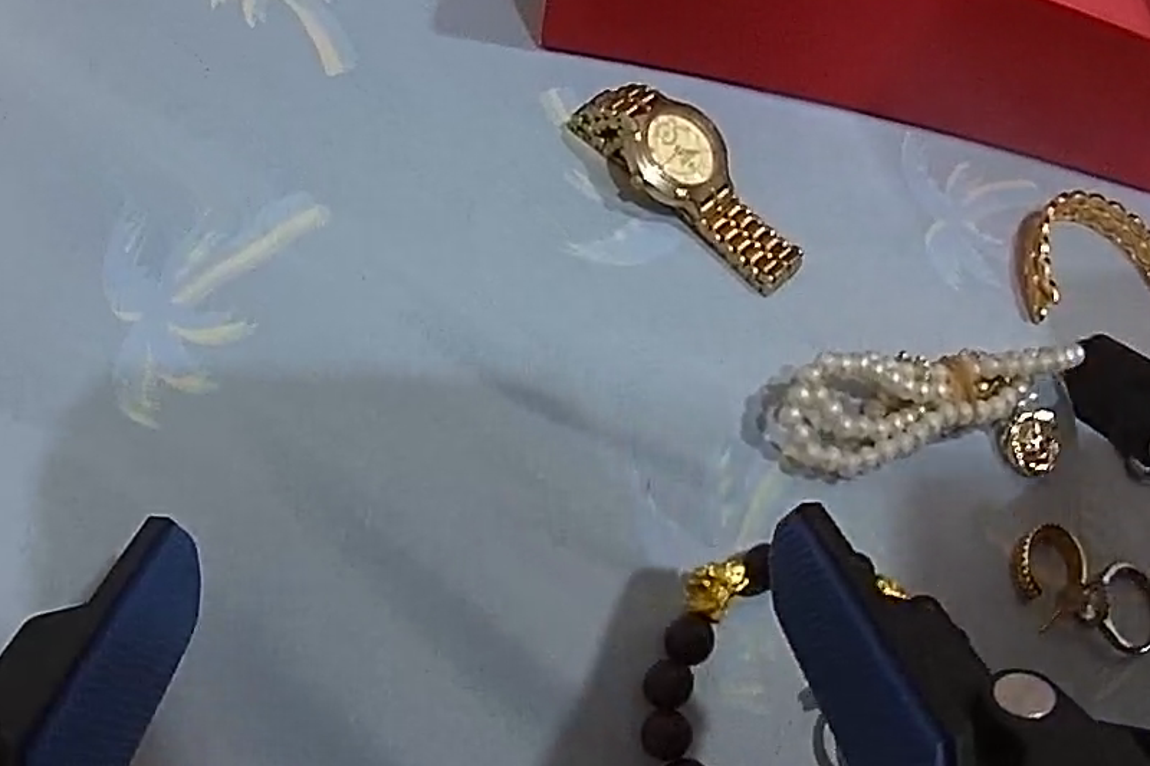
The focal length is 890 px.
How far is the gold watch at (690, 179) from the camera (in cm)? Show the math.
Real size ≈ 5.3 cm
Endpoints: (603, 92), (790, 279)
Apparent size = √((790 - 603)² + (279 - 92)²) = 264 px
Distance = focal length × real size / apparent size = 890 × 5.3 / 264 = 17.9 cm
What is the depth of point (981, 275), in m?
0.18
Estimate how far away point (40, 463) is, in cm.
13.6
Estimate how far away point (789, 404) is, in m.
0.15
